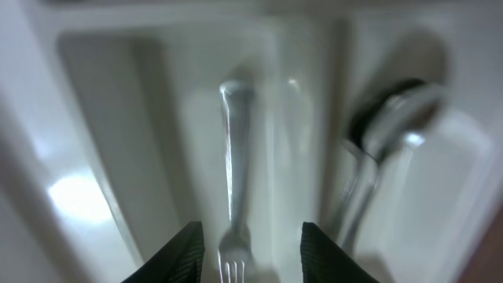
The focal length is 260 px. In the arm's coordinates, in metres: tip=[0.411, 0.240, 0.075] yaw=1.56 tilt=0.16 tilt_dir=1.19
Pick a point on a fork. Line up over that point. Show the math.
Fork: pixel (234, 157)
Where the gripper would land: (231, 138)
Offset right in the picture ~ 0.001 m
Offset up in the picture ~ -0.014 m
Picture right, in the arm's axes = (cos(yaw), sin(yaw)) = (cos(1.56), sin(1.56)) = (0.011, 1.000)
Picture up, in the arm's axes = (-sin(yaw), cos(yaw)) = (-1.000, 0.011)
Move = offset right * picture right + offset up * picture up = 0.001 * (0.011, 1.000) + (-0.014) * (-1.000, 0.011) = (0.014, 0.001) m
Target = tip + move = (0.411, 0.240) + (0.014, 0.001) = (0.425, 0.241) m
Distance to move = sqrt(0.014**2 + 0.001**2) = 0.014 m
Already lined up (within 0.02 m)? 0.014 < 0.02, so yes
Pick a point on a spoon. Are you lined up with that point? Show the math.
Spoon: pixel (397, 118)
Where the gripper would land: (231, 138)
Offset right in the picture ~ 0.107 m
Offset up in the picture ~ 0.011 m
Picture right, in the arm's axes = (cos(yaw), sin(yaw)) = (cos(1.56), sin(1.56)) = (0.011, 1.000)
Picture up, in the arm's axes = (-sin(yaw), cos(yaw)) = (-1.000, 0.011)
Move = offset right * picture right + offset up * picture up = 0.107 * (0.011, 1.000) + 0.011 * (-1.000, 0.011) = (-0.010, 0.107) m
Target = tip + move = (0.411, 0.240) + (-0.010, 0.107) = (0.401, 0.347) m
Distance to move = sqrt((-0.010)**2 + 0.107**2) = 0.107 m
Lined up (within 0.02 m)? 0.107 >= 0.02, so no
